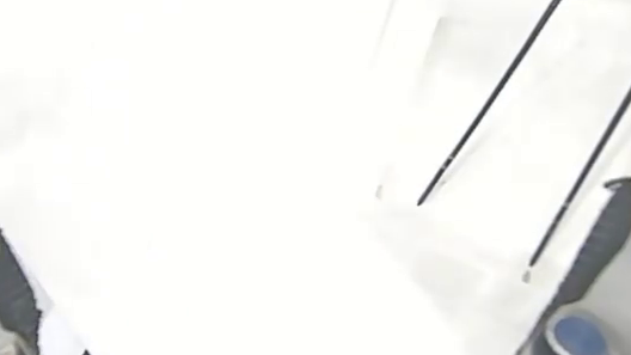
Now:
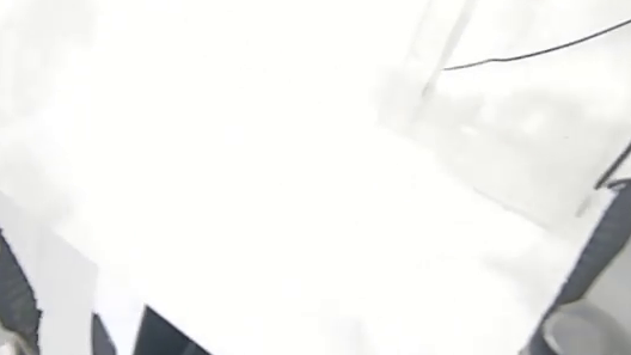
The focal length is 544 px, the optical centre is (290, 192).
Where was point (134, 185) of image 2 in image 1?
[79, 185]
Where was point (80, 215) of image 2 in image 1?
[25, 207]
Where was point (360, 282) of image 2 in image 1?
[248, 306]
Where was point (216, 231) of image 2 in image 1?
[136, 237]
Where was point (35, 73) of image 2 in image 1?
[28, 72]
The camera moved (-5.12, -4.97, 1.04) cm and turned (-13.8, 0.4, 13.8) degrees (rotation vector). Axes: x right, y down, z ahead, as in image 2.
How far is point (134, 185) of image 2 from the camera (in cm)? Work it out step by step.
In image 1: (79, 185)
Lens distortion: small
With the camera's turn undone = (79, 185) rotated by (13.8, -0.4, -13.8) degrees = (59, 105)
Shift in y = 105 − 185 = -80 px
Pixels from centre = 105 − 192 = -87 px
Depth = (focal length × move down − pixels from centre × move ahead) ÷ shift = (544 × (-4.97) − (-87) × 1.04) ÷ (-80) = (-2703.68 − (-90.48)) ÷ (-80) = -2613.2 ÷ (-80) = 32.7 cm
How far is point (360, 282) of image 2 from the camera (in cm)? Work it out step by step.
In image 1: (248, 306)
Lens distortion: small
With the camera's turn undone = (248, 306) rotated by (13.8, -0.4, -13.8) degrees = (257, 182)
Shift in x = 257 − 360 = -103 px
Pixels from centre = 257 − 290 = -33 px
Depth = (focal length × move right − pixels from centre × move ahead) ÷ shift = (544 × (-5.12) − (-33) × 1.04) ÷ (-103) = (-2785.28 − (-34.32)) ÷ (-103) = -2750.96 ÷ (-103) = 26.7 cm
